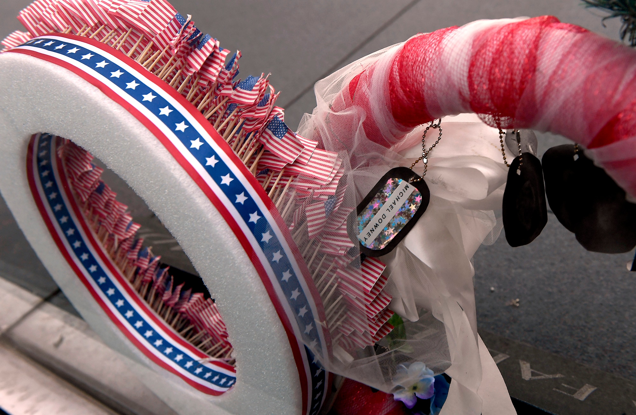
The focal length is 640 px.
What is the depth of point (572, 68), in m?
0.28
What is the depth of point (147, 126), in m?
0.36
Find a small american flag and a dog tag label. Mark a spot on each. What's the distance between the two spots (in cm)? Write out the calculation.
Small american flag: pixel (281, 140), depth ≈ 36.6 cm
Dog tag label: pixel (390, 211), depth ≈ 37.2 cm
Offset across the image ≈ 7.4 cm
Depth offset = 37.2 - 36.6 = 0.6 cm
Total distance = sqrt(offset across the image^2 + depth offset^2) = sqrt(7.4^2 + 0.6^2) = 7.4 cm
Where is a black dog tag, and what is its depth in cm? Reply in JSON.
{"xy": [524, 201], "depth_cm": 32.5}
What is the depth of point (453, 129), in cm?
37.9
